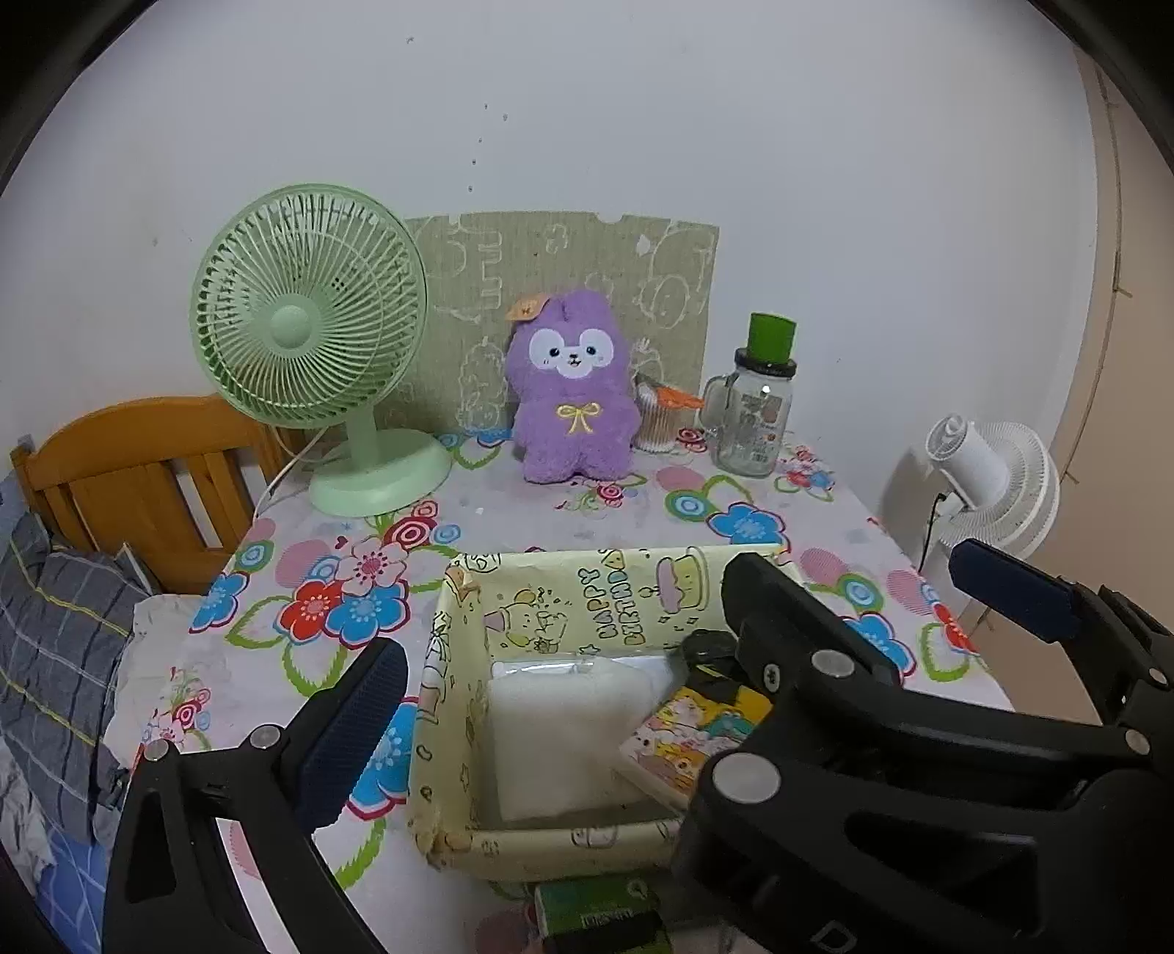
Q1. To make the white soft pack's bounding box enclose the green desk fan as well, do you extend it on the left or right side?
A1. left

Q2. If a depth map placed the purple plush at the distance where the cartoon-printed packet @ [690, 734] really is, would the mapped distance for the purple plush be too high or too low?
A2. too low

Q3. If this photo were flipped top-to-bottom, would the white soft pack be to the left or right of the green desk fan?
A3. right

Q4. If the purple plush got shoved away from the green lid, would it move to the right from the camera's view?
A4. no

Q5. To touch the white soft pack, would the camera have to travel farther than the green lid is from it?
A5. no

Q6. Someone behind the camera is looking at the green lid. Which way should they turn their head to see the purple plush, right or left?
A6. left

